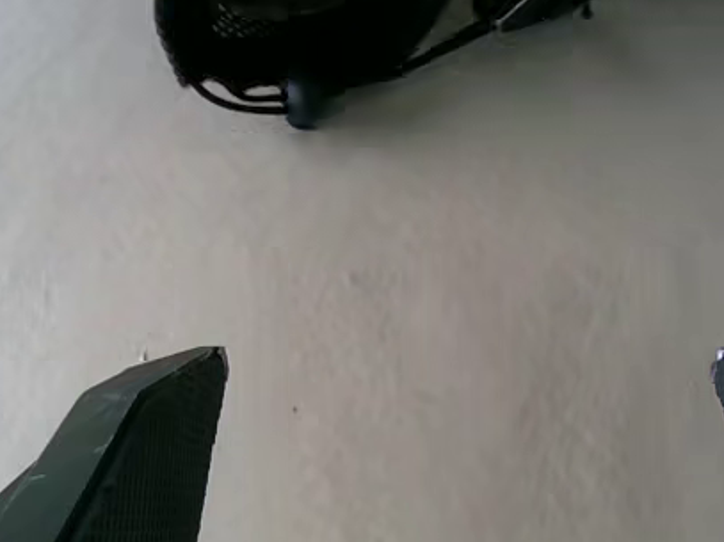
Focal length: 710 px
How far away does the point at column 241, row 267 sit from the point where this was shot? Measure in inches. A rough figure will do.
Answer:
7 in
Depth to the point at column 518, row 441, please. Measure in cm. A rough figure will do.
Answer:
16 cm
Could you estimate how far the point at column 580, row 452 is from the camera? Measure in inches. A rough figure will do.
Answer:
6 in
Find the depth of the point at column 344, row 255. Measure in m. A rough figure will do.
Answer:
0.18 m
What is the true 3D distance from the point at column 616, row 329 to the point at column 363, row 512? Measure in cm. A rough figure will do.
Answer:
8 cm
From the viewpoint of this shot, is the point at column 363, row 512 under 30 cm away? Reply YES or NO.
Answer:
YES
